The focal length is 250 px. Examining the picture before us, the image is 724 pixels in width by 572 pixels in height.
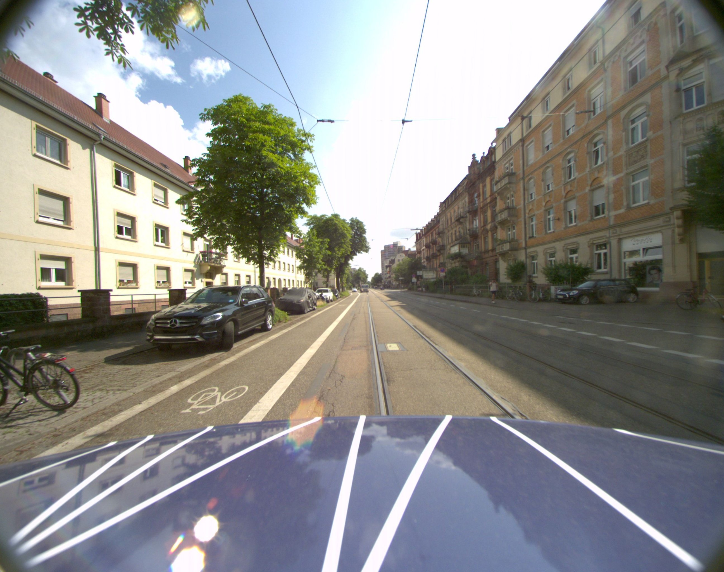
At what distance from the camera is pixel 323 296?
24.8 meters

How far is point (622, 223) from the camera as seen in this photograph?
16.9 meters

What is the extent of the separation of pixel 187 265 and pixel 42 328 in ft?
50.1

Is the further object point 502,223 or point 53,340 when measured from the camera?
point 502,223

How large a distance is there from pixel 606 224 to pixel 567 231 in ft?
11.7

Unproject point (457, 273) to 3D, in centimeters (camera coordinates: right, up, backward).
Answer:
(1385, 226, -3725)

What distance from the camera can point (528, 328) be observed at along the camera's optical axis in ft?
28.7

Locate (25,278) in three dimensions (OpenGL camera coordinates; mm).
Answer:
(-14693, 430, -11066)

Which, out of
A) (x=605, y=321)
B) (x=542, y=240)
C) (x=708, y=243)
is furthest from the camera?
(x=542, y=240)

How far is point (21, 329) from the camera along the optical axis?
22.5 feet

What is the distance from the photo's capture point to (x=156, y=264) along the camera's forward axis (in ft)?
58.9

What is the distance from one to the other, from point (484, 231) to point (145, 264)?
38159 mm

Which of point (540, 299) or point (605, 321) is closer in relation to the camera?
point (605, 321)

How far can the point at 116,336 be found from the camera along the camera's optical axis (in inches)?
345

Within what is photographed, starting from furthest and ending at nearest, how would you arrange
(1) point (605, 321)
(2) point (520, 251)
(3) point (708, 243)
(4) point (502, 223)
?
1. (4) point (502, 223)
2. (2) point (520, 251)
3. (3) point (708, 243)
4. (1) point (605, 321)

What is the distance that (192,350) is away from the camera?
20.0 feet

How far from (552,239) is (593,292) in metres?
11.0

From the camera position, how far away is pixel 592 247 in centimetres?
1940

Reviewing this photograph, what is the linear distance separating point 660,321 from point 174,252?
28.0 m

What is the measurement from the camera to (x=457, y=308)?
16424mm

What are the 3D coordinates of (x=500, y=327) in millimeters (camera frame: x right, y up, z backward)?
(4853, -1370, -8967)

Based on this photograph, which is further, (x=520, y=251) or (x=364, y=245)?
(x=364, y=245)

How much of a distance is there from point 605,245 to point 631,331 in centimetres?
1999
